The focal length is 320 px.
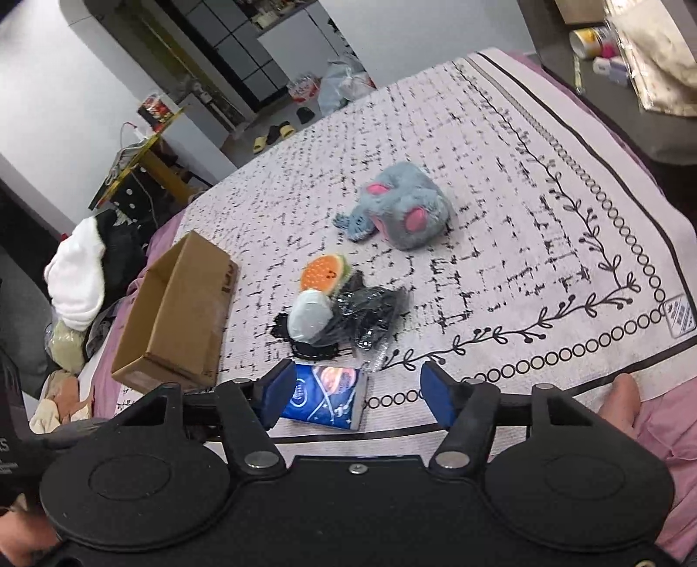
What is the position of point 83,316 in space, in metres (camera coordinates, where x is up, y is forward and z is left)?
(-0.088, 0.741, 0.850)

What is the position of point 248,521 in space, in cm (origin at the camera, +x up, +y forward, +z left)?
(-3.7, 4.0, 1.7)

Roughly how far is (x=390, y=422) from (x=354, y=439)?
0.112ft

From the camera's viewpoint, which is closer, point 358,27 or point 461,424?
point 461,424

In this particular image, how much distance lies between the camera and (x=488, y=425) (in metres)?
0.069

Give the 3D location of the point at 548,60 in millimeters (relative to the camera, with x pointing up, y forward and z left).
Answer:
(458, 449, -384)

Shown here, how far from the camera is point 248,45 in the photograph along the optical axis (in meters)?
2.483

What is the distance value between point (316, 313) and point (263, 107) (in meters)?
3.583

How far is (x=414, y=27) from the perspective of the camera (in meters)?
1.138

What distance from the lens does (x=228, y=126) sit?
2936 mm

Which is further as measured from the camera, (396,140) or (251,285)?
(396,140)

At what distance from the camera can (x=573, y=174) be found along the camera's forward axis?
0.840ft

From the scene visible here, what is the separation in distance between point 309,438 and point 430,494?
0.811 ft

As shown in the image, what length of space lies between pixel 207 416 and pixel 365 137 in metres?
0.536

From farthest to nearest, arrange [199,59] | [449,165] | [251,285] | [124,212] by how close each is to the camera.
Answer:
[199,59]
[124,212]
[251,285]
[449,165]

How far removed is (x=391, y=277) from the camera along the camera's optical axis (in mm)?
324

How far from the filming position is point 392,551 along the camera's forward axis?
35 millimetres

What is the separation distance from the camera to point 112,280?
799 millimetres

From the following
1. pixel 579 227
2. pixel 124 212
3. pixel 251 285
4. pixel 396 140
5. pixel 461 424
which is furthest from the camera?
pixel 124 212

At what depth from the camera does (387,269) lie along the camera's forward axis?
13.12 inches

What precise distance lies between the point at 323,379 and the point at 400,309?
9.2 centimetres

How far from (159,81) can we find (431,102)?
3.277 metres
